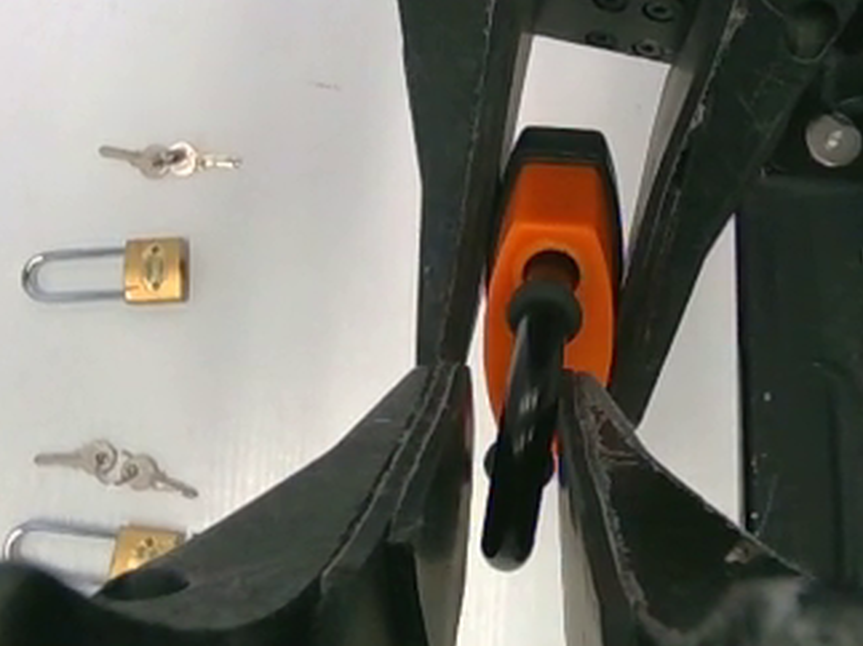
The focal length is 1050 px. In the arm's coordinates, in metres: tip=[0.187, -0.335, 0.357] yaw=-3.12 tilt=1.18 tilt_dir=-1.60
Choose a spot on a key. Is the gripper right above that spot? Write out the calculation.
Key: pixel (94, 457)
Spot straight below the gripper: (511, 382)
Error right in the picture ≈ -0.165 m
Error up in the picture ≈ 0.024 m (as if seen from straight overhead; perspective puts the point's pixel below the landing spot)
Picture right, in the arm's axes = (cos(yaw), sin(yaw)) = (cos(-3.12), sin(-3.12)) = (-1.000, -0.022)
Picture up, in the arm's axes = (-sin(yaw), cos(yaw)) = (0.022, -1.000)
Move = error right * picture right + error up * picture up = -0.165 * (-1.000, -0.022) + 0.024 * (0.022, -1.000) = (0.166, -0.020) m
New position = tip + move = (0.187, -0.335) + (0.166, -0.020) = (0.353, -0.355) m
Length of the move = sqrt(0.166^2 + (-0.020)^2) = 0.167 m
Lined up (within 0.02 m)? 0.167 >= 0.02, so no
